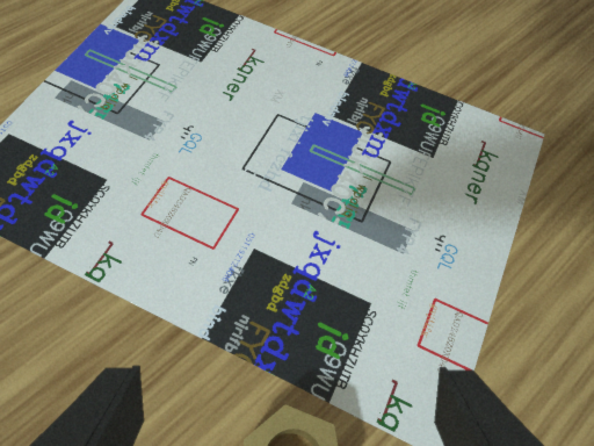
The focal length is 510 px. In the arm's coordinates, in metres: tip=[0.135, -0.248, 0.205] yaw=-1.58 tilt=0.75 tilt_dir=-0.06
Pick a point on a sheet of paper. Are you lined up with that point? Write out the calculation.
Sheet of paper: at (273, 201)
Where the gripper would land if it went straight down: (275, 440)
Gap right in the picture ≈ -0.005 m
Gap up in the picture ≈ 0.125 m
Picture right, in the arm's axes = (cos(yaw), sin(yaw)) = (cos(-1.58), sin(-1.58)) = (-0.009, -1.000)
Picture up, in the arm's axes = (-sin(yaw), cos(yaw)) = (1.000, -0.009)
Move = gap right × picture right + gap up × picture up = -0.005 × (-0.009, -1.000) + 0.125 × (1.000, -0.009) = (0.125, 0.004) m
New position = tip + move = (0.135, -0.248) + (0.125, 0.004) = (0.260, -0.244) m
Length of the move = √(0.125² + 0.004²) = 0.125 m
Lined up (within 0.02 m)? 0.125 ≥ 0.02, so no
